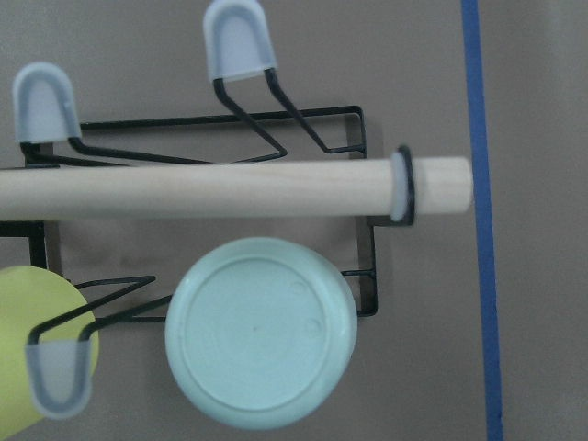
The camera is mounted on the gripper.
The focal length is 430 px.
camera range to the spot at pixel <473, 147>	27 centimetres
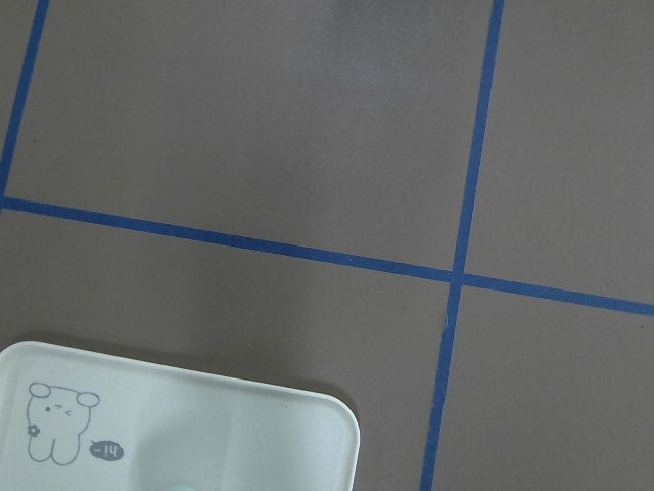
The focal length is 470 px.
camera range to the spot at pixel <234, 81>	42 centimetres
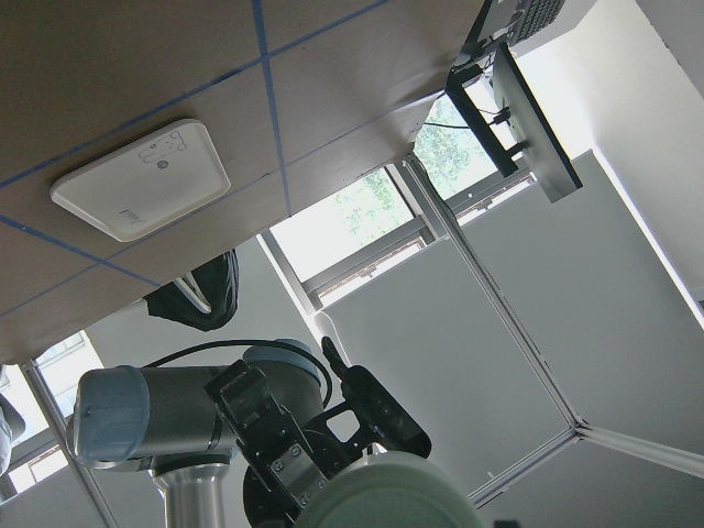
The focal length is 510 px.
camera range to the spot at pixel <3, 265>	79 centimetres
